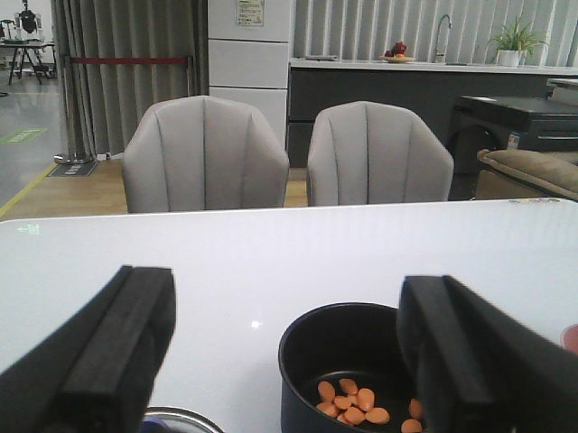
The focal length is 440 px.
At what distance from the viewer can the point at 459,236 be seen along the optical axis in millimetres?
865

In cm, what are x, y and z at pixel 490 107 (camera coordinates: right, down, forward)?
(96.5, -42.5, 214.0)

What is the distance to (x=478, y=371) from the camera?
0.078 metres

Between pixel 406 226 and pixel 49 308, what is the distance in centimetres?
64.3

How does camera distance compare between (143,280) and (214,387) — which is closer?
(143,280)

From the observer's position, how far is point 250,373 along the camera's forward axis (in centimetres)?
48.6

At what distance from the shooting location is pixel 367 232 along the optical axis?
864 mm

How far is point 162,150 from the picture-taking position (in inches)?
51.01

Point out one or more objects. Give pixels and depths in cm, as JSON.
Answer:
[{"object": "pot", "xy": [302, 380], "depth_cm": 45.8}]

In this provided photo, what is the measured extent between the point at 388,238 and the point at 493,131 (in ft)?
4.957

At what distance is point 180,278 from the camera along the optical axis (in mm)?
674

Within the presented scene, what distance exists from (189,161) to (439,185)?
77.2cm

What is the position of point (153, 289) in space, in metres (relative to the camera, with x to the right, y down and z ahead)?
(-0.029, 0.020, 0.093)

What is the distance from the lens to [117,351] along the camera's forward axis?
0.077 m

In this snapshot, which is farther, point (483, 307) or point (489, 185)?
point (489, 185)

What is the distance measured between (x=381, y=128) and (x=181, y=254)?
2.964ft

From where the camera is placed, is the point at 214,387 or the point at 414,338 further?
the point at 214,387

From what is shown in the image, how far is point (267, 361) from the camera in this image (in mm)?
506
